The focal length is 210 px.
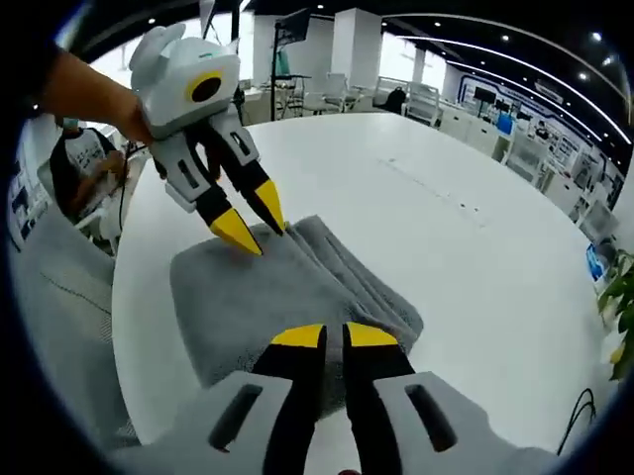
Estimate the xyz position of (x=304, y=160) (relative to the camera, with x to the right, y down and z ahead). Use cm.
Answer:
(-4.9, -15.2, 43.2)

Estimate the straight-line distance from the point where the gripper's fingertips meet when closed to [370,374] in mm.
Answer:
66

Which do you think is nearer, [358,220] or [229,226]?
[229,226]

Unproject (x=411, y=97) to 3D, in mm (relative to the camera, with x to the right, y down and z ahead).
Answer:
(1135, -1809, 2244)

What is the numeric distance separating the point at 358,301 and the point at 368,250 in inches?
3.37

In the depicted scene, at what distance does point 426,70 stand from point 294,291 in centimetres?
694.5

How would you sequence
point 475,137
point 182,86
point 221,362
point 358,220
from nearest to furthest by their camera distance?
point 182,86 < point 221,362 < point 358,220 < point 475,137

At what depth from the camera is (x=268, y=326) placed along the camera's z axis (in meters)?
0.161

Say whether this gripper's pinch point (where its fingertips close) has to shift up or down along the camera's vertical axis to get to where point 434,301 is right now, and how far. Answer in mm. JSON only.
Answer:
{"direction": "down", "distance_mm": 22}

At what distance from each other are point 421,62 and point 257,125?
632.4 centimetres

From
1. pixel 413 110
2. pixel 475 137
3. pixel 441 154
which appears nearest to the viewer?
pixel 441 154

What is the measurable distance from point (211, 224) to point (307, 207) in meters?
0.178

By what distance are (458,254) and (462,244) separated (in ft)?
0.084

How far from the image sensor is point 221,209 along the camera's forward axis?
0.150 metres

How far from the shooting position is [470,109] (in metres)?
3.960

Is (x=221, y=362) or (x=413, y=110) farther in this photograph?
(x=413, y=110)

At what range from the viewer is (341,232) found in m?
0.274

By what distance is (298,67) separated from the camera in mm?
3502

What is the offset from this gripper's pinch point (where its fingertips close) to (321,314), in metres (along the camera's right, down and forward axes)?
(-0.017, 0.017, 0.044)

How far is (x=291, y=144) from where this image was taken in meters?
0.502

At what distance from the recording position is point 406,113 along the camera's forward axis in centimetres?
227.4

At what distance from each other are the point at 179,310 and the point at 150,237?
170mm

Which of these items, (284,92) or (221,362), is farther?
(284,92)

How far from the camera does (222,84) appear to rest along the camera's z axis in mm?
110

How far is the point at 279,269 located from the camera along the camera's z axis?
20.3 centimetres

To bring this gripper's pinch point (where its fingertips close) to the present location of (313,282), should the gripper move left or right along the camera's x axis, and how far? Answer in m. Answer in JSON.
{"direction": "left", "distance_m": 0.025}

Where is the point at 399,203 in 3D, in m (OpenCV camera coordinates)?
(0.120, -0.046, 0.332)
